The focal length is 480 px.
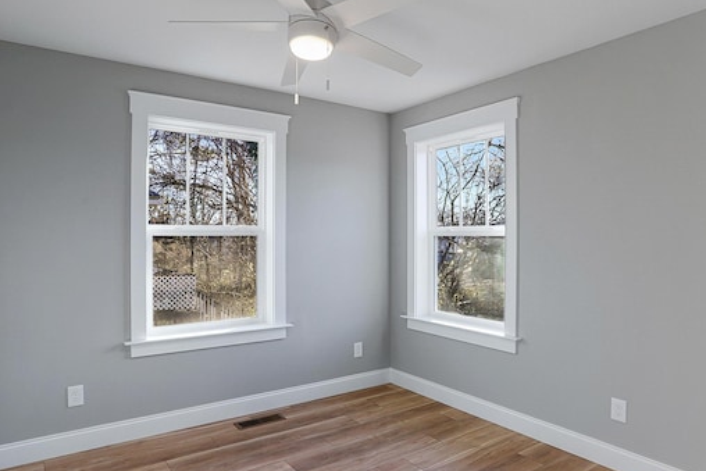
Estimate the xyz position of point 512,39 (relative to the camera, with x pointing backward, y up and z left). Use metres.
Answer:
(-2.76, 1.11, -0.90)

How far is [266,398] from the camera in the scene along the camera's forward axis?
367cm

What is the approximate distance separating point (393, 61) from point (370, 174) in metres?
2.02

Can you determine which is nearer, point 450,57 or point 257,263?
point 450,57

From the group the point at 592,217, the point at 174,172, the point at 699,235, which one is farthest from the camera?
the point at 174,172

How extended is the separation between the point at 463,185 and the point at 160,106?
2.30 meters

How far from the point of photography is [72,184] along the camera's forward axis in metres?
2.98

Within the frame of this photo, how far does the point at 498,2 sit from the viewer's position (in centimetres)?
233

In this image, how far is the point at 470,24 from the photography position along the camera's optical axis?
2.57 m

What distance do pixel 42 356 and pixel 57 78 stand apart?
1.66 m

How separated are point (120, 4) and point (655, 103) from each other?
9.10ft

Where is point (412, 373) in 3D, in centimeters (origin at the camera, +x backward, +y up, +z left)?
(-415, -119, -51)

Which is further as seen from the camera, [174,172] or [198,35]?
[174,172]

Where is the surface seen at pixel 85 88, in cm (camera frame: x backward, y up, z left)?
(-302, 91, 165)

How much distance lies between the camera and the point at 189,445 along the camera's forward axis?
3.05 metres

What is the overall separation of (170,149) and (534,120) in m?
2.49

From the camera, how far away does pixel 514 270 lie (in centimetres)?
330

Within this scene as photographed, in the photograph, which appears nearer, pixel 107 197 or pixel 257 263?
pixel 107 197

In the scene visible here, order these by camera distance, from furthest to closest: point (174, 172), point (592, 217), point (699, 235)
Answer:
point (174, 172)
point (592, 217)
point (699, 235)

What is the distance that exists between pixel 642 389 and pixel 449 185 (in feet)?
6.70

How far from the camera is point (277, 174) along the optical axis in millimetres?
3759

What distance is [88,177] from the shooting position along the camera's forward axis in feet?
9.95

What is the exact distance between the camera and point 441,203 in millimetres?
4098
